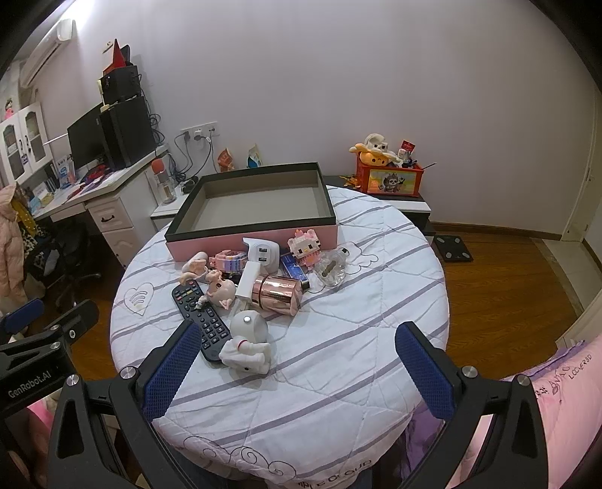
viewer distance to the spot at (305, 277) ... 31.4 cm
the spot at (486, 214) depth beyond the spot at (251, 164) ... 21.6 cm
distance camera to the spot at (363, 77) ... 88.8 cm
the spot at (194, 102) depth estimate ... 100.1 cm
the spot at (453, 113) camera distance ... 92.1 cm
